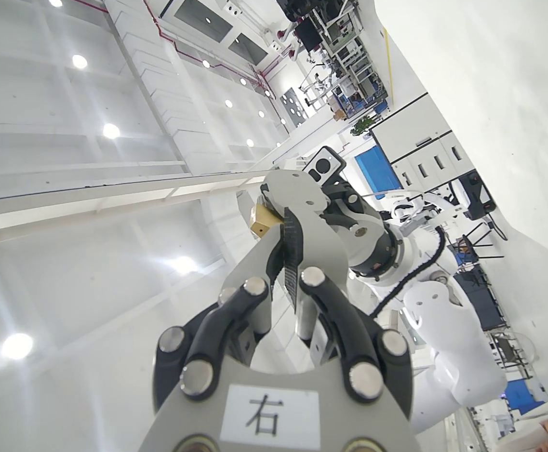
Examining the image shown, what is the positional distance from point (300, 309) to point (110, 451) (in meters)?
2.936

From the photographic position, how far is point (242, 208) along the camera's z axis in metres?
4.704

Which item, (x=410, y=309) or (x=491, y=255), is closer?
(x=410, y=309)

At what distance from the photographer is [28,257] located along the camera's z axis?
2.226m

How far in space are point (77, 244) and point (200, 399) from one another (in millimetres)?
3428

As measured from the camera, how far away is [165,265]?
3.270m

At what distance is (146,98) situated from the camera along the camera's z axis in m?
4.219

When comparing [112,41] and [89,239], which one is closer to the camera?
[89,239]

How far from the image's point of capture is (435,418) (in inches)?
15.52

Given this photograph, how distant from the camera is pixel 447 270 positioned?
37.9 centimetres

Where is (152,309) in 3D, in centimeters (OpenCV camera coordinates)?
(-154.5, 106.8, 291.1)

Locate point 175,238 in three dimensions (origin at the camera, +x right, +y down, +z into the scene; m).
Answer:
(-1.524, 0.196, 3.596)

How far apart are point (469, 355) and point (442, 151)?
216.4 cm

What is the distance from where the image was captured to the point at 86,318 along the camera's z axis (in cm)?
234.7

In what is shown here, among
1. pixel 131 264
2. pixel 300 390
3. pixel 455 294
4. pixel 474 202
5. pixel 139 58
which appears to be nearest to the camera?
pixel 300 390

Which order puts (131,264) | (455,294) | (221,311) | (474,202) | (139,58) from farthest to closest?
1. (139,58)
2. (131,264)
3. (474,202)
4. (455,294)
5. (221,311)

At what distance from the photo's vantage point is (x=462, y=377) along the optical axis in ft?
1.186

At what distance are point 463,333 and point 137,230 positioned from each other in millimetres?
3566

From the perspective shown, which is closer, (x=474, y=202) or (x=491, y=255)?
(x=474, y=202)

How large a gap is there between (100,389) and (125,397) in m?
0.249

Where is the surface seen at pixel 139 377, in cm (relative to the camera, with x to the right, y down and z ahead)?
(-141.8, 160.8, 236.5)

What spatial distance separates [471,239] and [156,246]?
4.856m

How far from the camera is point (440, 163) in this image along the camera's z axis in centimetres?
199.6
